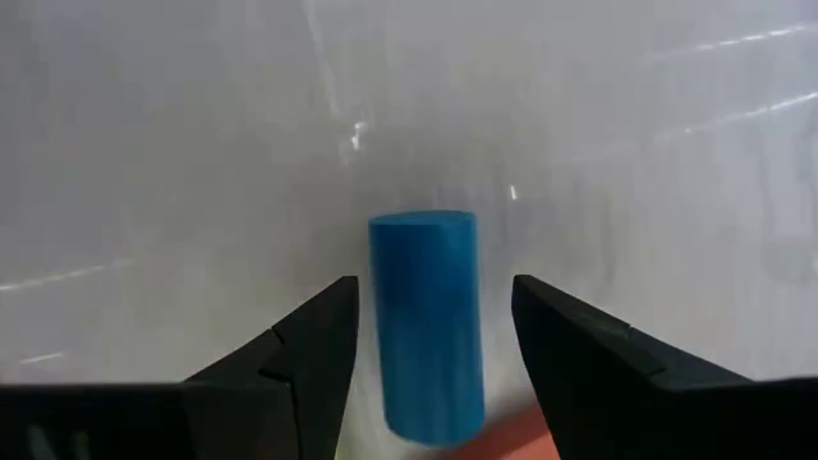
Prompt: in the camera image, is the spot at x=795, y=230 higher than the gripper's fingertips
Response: Yes.

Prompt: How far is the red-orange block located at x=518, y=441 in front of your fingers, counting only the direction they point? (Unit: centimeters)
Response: 0.7 cm more.

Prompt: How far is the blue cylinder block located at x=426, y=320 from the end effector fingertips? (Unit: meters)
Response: I'd put it at 0.008 m.

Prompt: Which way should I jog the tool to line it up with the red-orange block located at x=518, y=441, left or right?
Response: Easy: right.

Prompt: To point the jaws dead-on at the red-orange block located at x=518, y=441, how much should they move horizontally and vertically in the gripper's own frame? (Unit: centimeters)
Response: It's 2.6 cm right and 5.7 cm down.

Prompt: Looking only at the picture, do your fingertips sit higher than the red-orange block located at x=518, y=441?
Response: Yes.

